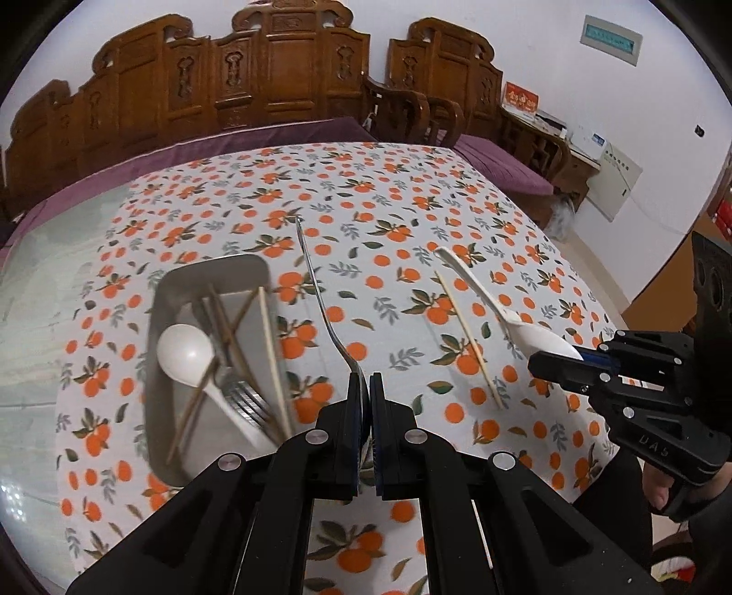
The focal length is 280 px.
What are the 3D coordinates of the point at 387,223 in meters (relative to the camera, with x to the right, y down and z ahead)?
(0.033, -0.133, 0.410)

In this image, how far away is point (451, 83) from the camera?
1051mm

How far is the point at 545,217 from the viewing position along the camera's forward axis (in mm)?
1119

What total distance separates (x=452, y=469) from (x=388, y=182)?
1.700 feet

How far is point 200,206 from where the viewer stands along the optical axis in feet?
1.272

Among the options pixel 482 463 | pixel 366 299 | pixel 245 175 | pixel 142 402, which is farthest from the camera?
pixel 245 175

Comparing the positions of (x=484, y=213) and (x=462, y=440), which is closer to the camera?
(x=462, y=440)

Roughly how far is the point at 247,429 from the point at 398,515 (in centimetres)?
14.1

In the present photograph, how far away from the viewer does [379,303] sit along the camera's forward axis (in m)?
0.316

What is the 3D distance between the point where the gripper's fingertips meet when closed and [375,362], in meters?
0.143

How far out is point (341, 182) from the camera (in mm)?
472

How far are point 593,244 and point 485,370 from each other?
176.3cm

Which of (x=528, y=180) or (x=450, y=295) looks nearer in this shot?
(x=450, y=295)

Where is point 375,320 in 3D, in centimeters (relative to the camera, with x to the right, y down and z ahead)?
(1.1, 1.0, 30.1)

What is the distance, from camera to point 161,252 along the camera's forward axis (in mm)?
319

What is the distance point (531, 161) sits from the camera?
1101 mm

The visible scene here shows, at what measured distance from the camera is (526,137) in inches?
42.42

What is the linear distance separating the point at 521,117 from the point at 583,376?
1.781 m

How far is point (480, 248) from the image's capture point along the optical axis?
41.2 cm

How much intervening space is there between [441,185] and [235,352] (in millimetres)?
497

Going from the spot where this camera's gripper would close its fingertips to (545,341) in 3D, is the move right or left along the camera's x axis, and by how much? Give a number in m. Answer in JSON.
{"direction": "right", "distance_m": 0.110}

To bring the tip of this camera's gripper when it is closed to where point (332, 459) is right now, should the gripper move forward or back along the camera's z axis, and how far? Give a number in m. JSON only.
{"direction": "back", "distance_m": 0.056}

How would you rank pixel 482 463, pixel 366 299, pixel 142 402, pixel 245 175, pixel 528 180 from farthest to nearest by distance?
pixel 528 180 → pixel 245 175 → pixel 366 299 → pixel 142 402 → pixel 482 463

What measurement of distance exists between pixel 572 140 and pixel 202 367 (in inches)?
82.86

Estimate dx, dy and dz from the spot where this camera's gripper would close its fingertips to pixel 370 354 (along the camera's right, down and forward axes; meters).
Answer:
(0.006, 0.008, 0.145)

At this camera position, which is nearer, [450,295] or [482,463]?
[482,463]

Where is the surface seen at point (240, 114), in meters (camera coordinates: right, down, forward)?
(-0.527, -0.835, 0.888)
